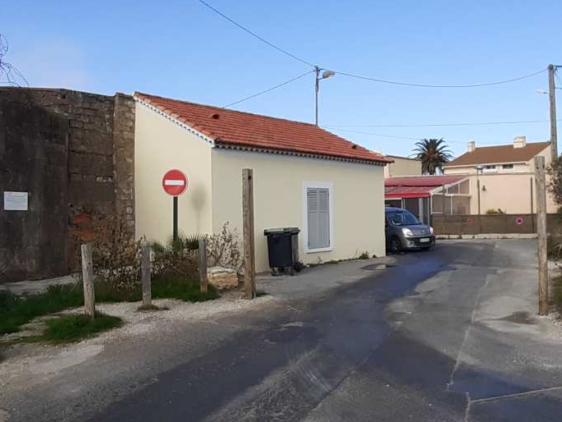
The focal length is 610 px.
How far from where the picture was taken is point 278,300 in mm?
10742

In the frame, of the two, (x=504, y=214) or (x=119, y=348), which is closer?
(x=119, y=348)

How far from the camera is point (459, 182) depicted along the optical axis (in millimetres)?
34413

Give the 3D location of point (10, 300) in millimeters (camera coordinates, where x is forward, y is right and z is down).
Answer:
(9470, -3894, 1294)

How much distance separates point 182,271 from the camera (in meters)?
11.7

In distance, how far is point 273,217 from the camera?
599 inches

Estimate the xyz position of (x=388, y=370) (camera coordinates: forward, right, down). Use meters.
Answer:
(6.09, 1.09, 1.61)

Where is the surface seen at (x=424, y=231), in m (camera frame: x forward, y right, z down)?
(20.71, 4.97, 0.73)

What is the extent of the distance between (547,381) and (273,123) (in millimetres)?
13881

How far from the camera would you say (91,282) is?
890 centimetres

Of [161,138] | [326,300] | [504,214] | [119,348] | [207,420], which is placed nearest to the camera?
[207,420]

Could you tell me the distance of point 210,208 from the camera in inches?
542

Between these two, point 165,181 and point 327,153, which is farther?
point 327,153

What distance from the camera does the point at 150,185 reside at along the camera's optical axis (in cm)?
1531

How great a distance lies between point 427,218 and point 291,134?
15379 mm

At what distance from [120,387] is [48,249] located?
801cm

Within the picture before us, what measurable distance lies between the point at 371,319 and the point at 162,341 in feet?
9.67

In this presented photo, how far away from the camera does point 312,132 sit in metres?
19.3

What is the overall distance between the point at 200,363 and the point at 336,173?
11.3 m

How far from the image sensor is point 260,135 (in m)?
16.0

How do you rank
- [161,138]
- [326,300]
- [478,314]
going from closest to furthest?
[478,314] < [326,300] < [161,138]

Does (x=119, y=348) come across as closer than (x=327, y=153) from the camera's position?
Yes

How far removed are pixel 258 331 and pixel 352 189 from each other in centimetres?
1021
